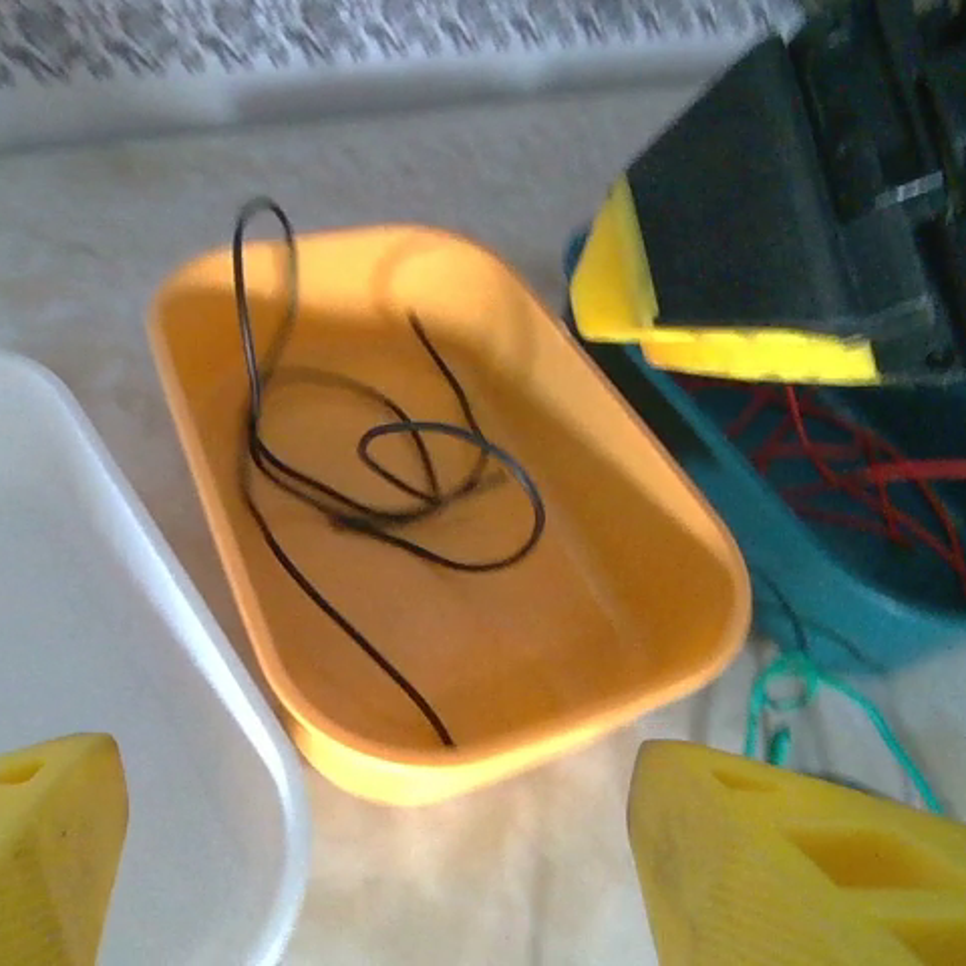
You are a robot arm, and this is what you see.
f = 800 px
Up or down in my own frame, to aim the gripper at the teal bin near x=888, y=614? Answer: down
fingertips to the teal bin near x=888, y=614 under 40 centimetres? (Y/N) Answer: Y
